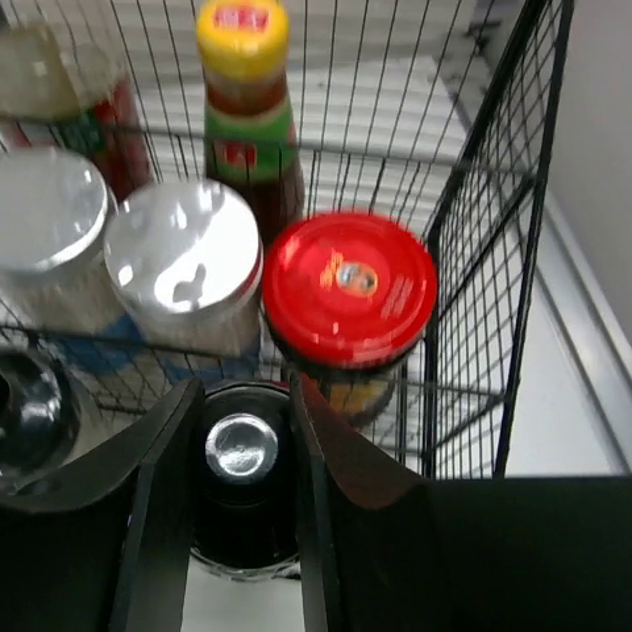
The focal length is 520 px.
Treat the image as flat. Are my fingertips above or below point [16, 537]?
Above

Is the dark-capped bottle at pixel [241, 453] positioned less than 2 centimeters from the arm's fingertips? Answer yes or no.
No

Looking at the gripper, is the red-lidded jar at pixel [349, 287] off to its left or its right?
Right

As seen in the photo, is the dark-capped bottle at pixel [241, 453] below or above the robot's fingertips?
Below

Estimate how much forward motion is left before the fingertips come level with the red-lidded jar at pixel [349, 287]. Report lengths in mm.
Around 48 millimeters

